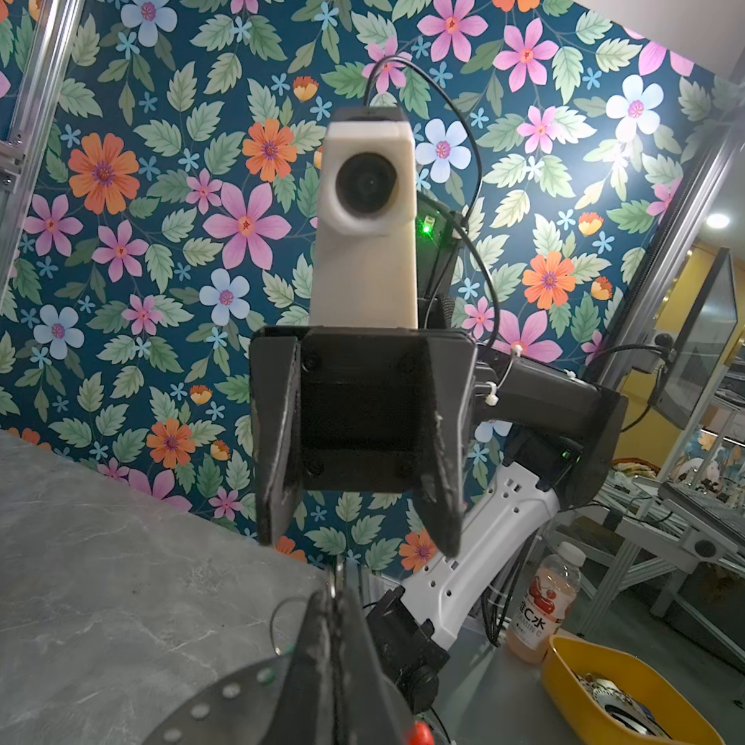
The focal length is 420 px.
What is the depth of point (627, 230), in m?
0.680
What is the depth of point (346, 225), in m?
0.160
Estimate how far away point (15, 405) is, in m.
0.748
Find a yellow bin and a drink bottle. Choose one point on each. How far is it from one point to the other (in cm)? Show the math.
Yellow bin: pixel (629, 684), depth ≈ 72.2 cm
Drink bottle: pixel (542, 609), depth ≈ 69.1 cm
Difference across the image ≈ 21.6 cm
Depth difference = 72.2 - 69.1 = 3.1 cm
Straight-line distance = √(difference across the image² + depth difference²) = √(21.6² + 3.1²) = 21.8 cm
